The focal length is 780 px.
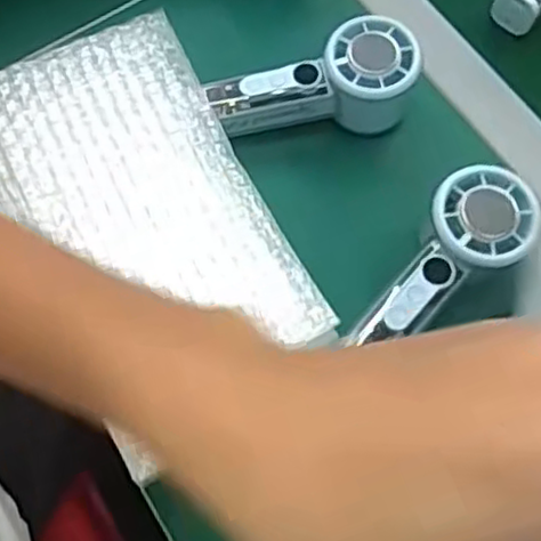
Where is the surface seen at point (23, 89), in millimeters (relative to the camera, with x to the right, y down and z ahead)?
(-141, -104, 425)

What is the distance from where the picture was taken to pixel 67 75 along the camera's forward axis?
0.434 meters

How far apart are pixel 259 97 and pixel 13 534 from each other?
302 mm

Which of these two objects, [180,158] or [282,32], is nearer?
[180,158]

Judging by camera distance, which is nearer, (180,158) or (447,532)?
(447,532)

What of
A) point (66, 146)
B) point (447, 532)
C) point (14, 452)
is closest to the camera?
point (447, 532)

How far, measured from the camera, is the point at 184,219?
431 mm

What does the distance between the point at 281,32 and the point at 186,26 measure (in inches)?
2.87

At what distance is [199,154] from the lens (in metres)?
0.442

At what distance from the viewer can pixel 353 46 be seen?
0.465m

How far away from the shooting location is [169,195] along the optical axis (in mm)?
436

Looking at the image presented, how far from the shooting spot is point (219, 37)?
58.0 centimetres

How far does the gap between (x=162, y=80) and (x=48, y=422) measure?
268 mm

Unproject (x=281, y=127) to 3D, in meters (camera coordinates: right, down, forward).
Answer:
(0.007, -0.095, 0.502)

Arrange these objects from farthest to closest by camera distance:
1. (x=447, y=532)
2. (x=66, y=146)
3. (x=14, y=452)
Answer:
(x=14, y=452)
(x=66, y=146)
(x=447, y=532)

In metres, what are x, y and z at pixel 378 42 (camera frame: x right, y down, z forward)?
(0.065, -0.138, 0.462)

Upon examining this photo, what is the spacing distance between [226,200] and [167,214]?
3.4 cm

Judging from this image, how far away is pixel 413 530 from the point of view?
0.169 m

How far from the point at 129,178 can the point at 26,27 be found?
232mm

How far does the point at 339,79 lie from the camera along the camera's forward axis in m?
0.461

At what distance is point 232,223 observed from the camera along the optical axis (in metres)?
0.430

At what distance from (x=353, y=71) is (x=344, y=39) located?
23mm

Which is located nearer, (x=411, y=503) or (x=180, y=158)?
(x=411, y=503)
